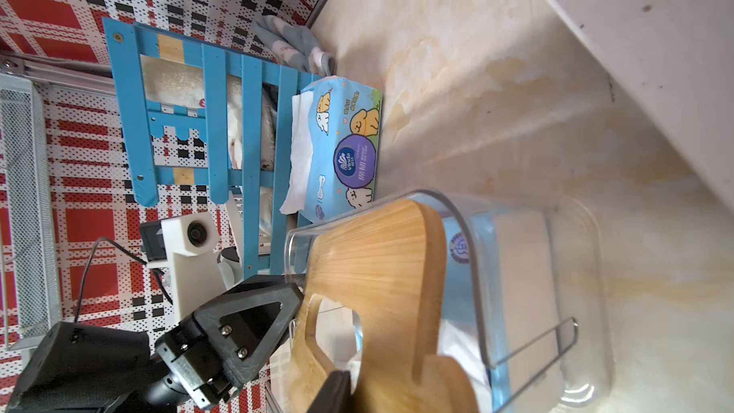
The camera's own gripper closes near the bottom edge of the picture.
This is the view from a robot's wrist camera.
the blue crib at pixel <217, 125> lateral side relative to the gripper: left
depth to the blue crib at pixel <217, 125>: 32 cm
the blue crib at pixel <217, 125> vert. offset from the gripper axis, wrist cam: 6 cm up
